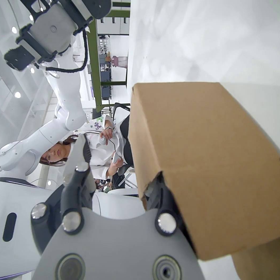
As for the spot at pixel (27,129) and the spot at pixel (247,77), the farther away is the spot at pixel (27,129).
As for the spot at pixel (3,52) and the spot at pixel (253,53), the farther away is the spot at pixel (3,52).
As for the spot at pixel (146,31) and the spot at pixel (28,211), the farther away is the spot at pixel (28,211).
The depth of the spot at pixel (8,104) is 361.3 centimetres.
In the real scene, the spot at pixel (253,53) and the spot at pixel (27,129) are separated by 606.0 centimetres, point to point.
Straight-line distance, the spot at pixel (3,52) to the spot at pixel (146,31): 583.0 centimetres.
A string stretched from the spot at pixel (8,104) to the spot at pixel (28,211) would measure 554.1 centimetres.
